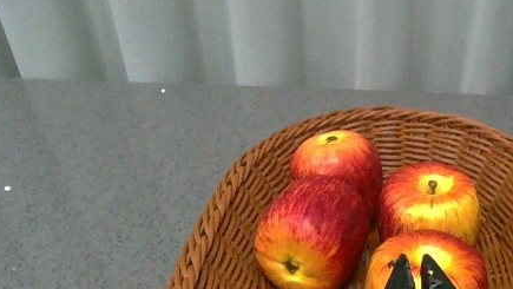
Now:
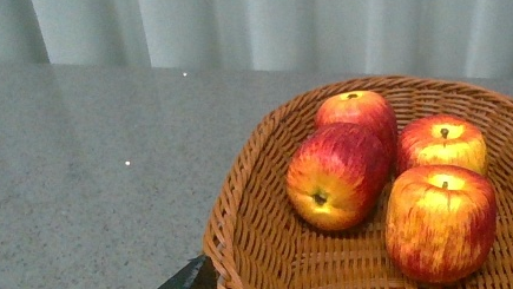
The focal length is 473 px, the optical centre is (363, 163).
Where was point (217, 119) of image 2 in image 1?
[193, 147]
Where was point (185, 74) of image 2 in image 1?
[163, 91]
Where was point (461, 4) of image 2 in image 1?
[457, 14]
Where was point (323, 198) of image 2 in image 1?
[295, 266]
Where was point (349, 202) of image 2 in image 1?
[323, 272]
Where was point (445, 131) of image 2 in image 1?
[433, 184]
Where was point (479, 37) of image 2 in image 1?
[476, 49]
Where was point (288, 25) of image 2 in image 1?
[272, 36]
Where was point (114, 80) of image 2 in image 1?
[87, 98]
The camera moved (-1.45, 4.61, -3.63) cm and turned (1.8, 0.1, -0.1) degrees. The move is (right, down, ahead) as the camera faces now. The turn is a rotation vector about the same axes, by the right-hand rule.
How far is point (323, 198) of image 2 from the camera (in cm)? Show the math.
Same point in image 1: (295, 266)
Lens distortion: small
Corrected for the turn = (295, 266) rotated by (-1.8, -0.1, 0.1) degrees = (293, 282)
Disparity in y = 282 - 198 = 84 px
Pixels from centre = 282 - 163 = 119 px
Depth = (focal length * move down - pixels from centre * move ahead) / disparity = (473 * 4.61 - 119 * (-3.63)) / 84 = (2180.53 - (-431.97)) / 84 = 2612.5 / 84 = 31.1 cm
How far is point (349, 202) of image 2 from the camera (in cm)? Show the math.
Same point in image 1: (323, 272)
Lens distortion: small
Corrected for the turn = (323, 272) rotated by (-1.8, -0.1, 0.1) degrees = (322, 288)
Disparity in y = 288 - 202 = 86 px
Pixels from centre = 288 - 163 = 125 px
Depth = (focal length * move down - pixels from centre * move ahead) / disparity = (473 * 4.61 - 125 * (-3.63)) / 86 = (2180.53 - (-453.75)) / 86 = 2634.28 / 86 = 30.6 cm
